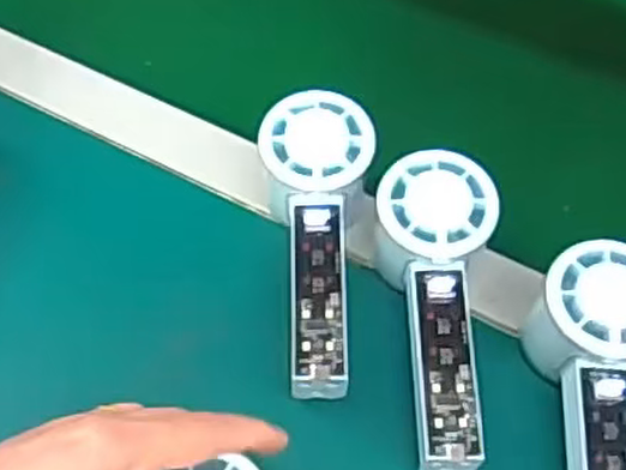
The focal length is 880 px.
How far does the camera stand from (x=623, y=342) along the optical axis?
15.86 inches

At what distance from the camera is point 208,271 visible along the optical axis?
0.48 m

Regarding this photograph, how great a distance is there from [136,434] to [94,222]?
0.609 feet

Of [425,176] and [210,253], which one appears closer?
[425,176]

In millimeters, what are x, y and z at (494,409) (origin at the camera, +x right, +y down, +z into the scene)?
(90, 87, 435)

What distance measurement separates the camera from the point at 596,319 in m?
0.40

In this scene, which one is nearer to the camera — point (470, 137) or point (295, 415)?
point (295, 415)

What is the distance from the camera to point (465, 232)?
42.6 cm

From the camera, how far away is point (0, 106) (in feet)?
1.73

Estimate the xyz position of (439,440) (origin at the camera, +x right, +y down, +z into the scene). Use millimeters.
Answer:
(57, 92, 392)

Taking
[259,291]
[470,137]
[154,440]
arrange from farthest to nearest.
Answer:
[470,137], [259,291], [154,440]

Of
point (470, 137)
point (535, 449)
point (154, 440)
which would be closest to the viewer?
point (154, 440)

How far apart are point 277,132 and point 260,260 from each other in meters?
0.07

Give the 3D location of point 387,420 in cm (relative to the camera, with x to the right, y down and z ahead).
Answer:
(3.7, 9.1, 43.1)

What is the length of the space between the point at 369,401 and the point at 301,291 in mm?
65

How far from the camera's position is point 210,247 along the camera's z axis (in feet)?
1.58

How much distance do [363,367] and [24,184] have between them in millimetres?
209

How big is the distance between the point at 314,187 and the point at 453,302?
3.52 inches

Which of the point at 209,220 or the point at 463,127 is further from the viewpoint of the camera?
the point at 463,127

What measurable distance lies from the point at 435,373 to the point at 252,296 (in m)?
0.11

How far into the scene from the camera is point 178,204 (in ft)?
1.61

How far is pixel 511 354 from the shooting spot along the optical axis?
0.45 meters

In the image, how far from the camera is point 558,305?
406 mm
